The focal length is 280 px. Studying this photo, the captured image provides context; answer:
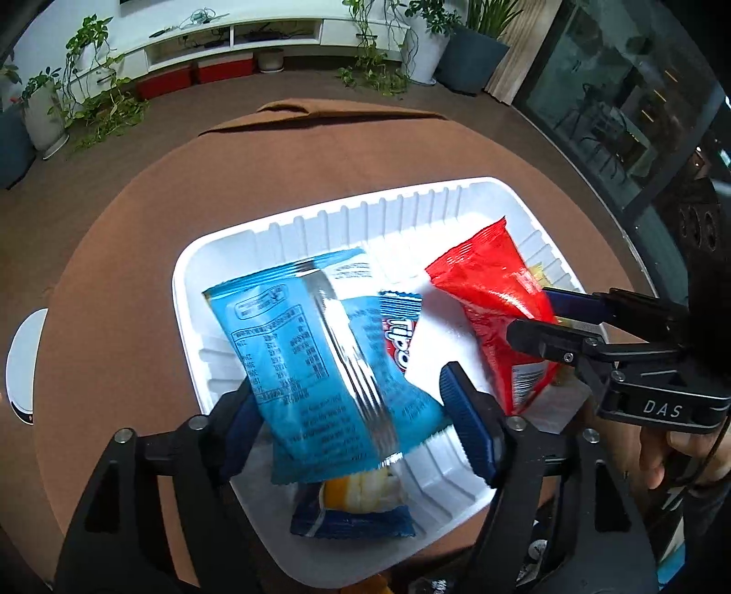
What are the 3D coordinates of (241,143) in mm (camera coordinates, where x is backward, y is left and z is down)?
(-234, 113, -145)

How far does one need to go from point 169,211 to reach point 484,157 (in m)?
0.356

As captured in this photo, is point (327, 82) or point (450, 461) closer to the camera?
point (450, 461)

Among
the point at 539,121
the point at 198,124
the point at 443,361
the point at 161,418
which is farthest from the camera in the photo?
the point at 539,121

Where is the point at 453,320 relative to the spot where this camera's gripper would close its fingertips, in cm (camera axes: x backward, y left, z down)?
(-5.6, -6.7, -1.5)

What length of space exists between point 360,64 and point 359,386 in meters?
1.759

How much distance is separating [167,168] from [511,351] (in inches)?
12.37

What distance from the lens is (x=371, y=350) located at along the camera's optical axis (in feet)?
0.317

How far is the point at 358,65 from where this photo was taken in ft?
4.075

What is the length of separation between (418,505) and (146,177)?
33.0 cm

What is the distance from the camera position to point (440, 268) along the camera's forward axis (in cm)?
15.5

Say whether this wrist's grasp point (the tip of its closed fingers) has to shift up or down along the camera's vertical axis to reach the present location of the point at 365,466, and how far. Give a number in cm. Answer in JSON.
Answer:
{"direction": "down", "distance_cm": 2.6}

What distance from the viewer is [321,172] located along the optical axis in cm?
23.4

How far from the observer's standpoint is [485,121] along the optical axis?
4.632 ft

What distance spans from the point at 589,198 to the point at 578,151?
1.957ft

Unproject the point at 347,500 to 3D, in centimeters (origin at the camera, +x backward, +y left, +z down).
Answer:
(-10.4, 0.4, 9.6)

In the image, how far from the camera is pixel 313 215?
0.550 ft

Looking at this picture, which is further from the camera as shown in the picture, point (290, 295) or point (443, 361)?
point (443, 361)

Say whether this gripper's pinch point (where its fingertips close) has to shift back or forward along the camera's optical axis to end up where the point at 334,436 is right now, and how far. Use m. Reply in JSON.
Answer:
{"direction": "back", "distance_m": 0.044}

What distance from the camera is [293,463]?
88 millimetres

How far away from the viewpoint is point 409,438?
0.091 meters

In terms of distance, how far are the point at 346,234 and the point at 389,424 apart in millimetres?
132

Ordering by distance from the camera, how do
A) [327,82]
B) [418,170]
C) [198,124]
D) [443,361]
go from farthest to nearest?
[327,82] > [198,124] > [418,170] > [443,361]

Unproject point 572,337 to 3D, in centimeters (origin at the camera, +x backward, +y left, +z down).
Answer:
(-11.7, -11.5, 2.5)

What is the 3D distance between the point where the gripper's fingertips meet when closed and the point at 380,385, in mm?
38

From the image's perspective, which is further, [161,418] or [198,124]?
[198,124]

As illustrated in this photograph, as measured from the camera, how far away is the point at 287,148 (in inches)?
9.48
